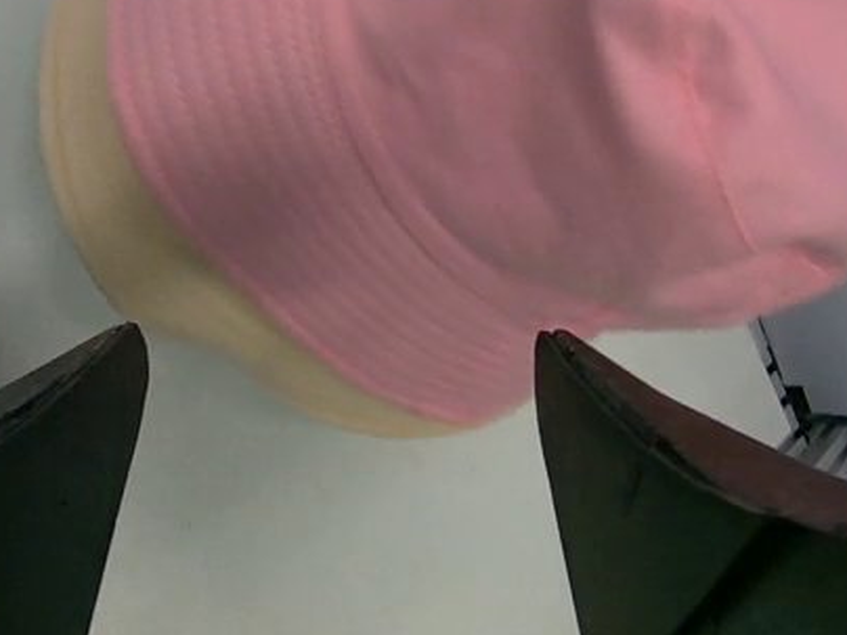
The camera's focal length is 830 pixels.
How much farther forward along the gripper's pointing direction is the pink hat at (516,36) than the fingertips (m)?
Around 0.070 m

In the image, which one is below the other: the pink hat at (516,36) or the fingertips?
The fingertips

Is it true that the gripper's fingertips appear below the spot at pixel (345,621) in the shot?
No

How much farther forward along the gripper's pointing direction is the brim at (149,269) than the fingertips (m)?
Around 0.084 m

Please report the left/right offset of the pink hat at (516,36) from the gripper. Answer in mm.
Right by 36 mm

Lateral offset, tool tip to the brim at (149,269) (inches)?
Left by 2.7 in

